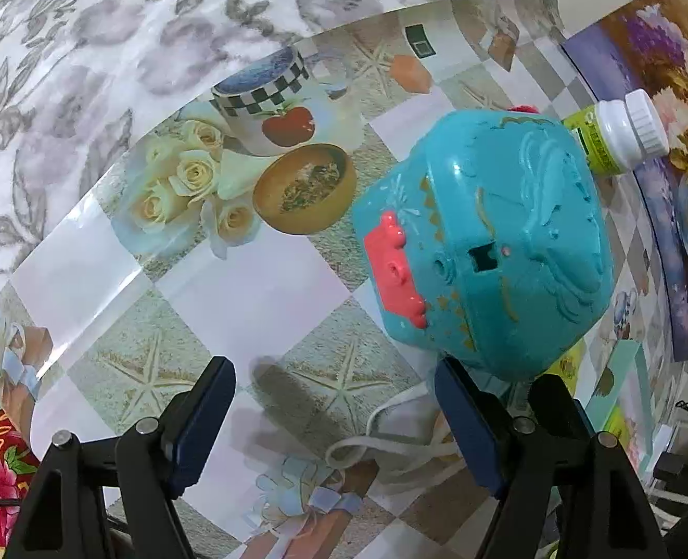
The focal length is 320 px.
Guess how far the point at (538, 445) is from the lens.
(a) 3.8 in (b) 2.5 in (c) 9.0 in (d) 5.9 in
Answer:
(b) 2.5 in
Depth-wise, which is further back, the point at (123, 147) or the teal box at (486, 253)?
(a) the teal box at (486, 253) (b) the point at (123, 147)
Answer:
(b) the point at (123, 147)
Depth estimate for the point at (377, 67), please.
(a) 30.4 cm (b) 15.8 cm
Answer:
(b) 15.8 cm
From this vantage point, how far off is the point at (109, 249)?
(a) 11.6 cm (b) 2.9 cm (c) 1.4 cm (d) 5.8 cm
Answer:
(a) 11.6 cm
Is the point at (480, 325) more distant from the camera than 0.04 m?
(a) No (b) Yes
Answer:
(b) Yes
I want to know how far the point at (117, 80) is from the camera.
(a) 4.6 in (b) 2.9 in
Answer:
(a) 4.6 in
